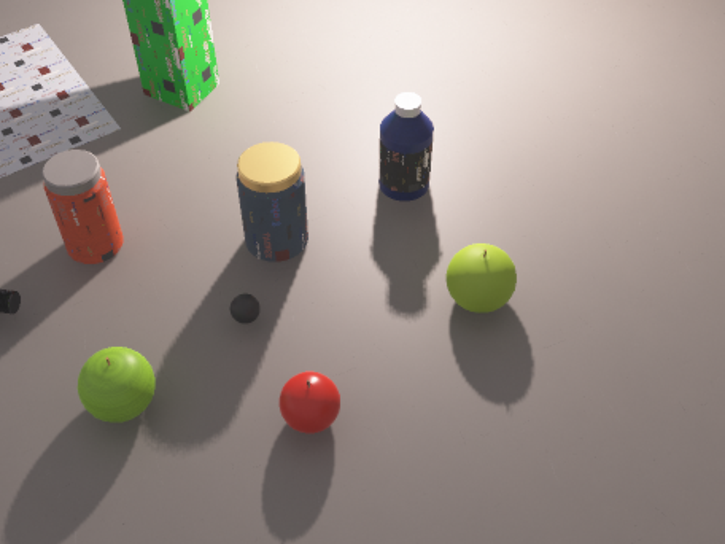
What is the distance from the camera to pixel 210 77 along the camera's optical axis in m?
1.231

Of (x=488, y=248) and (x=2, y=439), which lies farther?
(x=488, y=248)

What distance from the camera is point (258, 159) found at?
96.9cm

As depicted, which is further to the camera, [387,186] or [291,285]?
[387,186]

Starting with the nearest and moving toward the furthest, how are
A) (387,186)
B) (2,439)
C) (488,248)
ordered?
(2,439), (488,248), (387,186)

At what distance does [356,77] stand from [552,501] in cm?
67.2

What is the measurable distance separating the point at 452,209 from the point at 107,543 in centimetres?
54.9

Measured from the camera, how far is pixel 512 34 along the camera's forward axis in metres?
1.335

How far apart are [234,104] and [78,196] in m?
0.337

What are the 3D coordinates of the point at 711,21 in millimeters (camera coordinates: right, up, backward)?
(519, 373, -1355)

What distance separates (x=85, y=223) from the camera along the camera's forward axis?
3.223 ft

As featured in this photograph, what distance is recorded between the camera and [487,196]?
1.113 meters

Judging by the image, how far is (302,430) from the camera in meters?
0.868

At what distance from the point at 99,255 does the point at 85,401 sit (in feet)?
0.715

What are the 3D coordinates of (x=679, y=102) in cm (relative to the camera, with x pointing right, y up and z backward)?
(42.9, 22.9, -123.1)

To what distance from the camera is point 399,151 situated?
3.439 ft

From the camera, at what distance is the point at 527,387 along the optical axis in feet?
3.054
